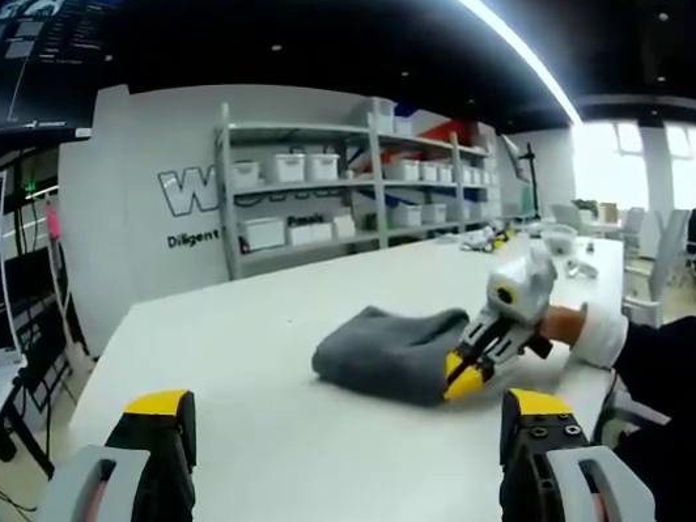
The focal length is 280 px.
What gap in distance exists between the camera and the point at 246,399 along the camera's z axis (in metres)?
0.335

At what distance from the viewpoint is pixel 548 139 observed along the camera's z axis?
444.6 cm

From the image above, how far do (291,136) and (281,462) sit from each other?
9.332ft

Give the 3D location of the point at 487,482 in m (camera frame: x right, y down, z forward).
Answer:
(0.128, 0.197, 0.167)

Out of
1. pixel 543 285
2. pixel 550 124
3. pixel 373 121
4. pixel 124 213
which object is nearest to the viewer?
pixel 543 285

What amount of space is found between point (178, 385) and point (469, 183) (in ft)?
14.320

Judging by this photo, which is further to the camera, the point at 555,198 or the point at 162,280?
the point at 555,198

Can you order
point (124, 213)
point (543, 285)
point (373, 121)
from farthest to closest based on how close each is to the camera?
point (373, 121), point (124, 213), point (543, 285)

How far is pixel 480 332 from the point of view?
30.9 cm

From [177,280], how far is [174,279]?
3.0cm

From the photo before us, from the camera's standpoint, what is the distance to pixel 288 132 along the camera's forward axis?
2428 mm

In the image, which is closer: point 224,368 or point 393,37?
point 224,368

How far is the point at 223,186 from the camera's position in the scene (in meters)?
2.446

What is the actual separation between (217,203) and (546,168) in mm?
6164

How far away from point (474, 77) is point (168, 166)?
12.896 feet

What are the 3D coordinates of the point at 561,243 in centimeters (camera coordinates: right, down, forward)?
(92.8, -8.5, 94.4)

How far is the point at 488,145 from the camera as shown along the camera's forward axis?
4.224 m

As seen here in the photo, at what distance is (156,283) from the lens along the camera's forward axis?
220.6cm

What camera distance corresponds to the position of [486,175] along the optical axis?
4.180 metres

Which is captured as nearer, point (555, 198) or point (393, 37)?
point (393, 37)

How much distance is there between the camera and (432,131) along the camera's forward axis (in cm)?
420.8

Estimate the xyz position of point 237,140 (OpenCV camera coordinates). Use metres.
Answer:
(-1.058, -1.172, 2.359)

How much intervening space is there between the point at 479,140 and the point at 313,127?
3434mm
